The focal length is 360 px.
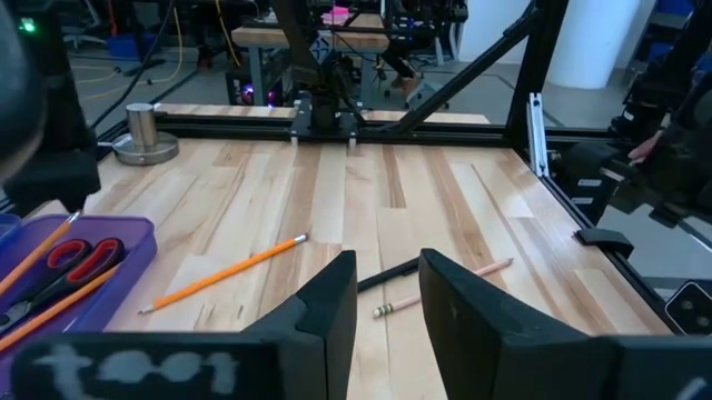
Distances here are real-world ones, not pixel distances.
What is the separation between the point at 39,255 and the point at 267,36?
168.5 centimetres

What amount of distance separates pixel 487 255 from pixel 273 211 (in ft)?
0.918

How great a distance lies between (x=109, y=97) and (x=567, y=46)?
438.3cm

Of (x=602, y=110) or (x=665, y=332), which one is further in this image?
(x=602, y=110)

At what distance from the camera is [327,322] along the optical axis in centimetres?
6.3

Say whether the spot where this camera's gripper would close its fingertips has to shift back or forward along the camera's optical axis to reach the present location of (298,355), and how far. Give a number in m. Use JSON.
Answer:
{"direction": "back", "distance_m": 0.069}

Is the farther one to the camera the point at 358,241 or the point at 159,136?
the point at 159,136

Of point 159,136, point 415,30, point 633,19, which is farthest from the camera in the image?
point 633,19

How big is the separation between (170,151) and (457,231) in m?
0.474

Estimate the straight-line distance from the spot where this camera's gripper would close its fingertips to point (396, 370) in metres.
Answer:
0.228

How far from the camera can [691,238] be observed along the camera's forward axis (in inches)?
79.34

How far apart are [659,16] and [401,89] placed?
2.799 meters

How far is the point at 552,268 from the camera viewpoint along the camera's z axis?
415 millimetres

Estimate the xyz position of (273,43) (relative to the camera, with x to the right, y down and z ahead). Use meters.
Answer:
(-0.428, -0.804, 1.803)

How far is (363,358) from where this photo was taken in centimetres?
30.9

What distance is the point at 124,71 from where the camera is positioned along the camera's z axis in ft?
12.100

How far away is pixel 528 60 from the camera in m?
0.616

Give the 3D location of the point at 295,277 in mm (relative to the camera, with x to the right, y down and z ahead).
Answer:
(-68, 79, 387)

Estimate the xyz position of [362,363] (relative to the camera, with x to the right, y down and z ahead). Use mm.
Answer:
(3, 136, 304)

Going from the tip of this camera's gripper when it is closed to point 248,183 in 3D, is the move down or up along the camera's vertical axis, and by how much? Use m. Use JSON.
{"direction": "up", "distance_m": 0.049}

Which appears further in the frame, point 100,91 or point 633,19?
point 633,19

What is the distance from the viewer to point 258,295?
363 mm

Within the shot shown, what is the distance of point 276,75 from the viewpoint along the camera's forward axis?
7.625ft

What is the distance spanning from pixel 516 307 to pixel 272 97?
2339mm

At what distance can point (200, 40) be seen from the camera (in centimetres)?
361.4

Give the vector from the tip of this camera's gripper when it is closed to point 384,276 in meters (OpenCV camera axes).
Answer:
(0.018, 0.058, 0.273)

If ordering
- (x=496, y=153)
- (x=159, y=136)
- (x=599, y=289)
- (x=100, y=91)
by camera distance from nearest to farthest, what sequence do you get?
(x=599, y=289), (x=159, y=136), (x=496, y=153), (x=100, y=91)
